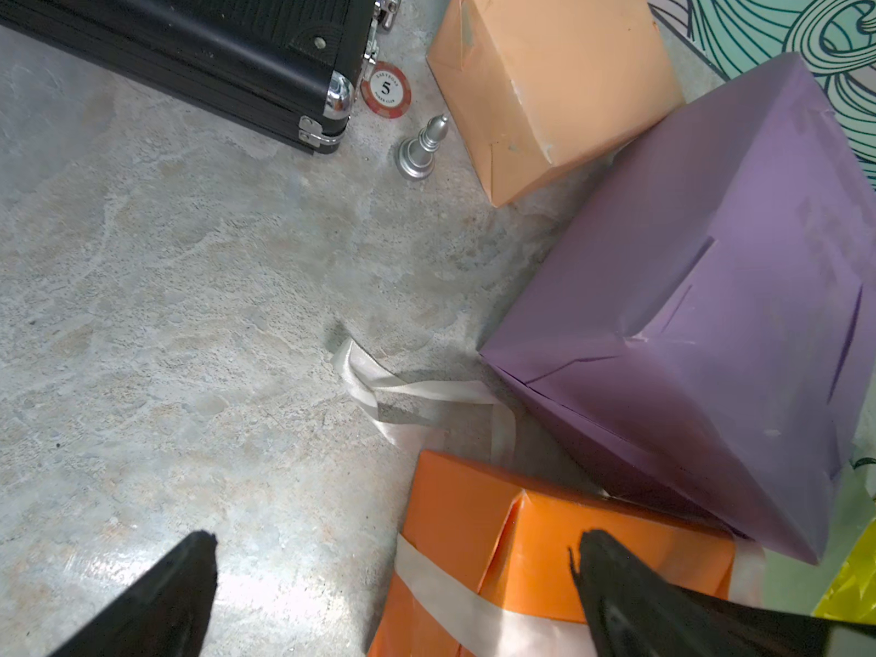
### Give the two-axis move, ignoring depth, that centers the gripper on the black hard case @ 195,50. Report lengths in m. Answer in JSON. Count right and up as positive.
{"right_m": -0.100, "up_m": 0.124}

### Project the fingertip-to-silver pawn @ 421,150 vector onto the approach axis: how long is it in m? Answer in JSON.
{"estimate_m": 0.217}

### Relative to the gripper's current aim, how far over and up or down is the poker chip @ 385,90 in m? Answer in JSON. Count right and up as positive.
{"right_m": -0.007, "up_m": 0.116}

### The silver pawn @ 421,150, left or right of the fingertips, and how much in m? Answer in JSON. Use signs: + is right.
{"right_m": 0.018}

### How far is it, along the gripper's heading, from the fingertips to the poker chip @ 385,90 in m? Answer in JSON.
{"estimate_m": 0.259}

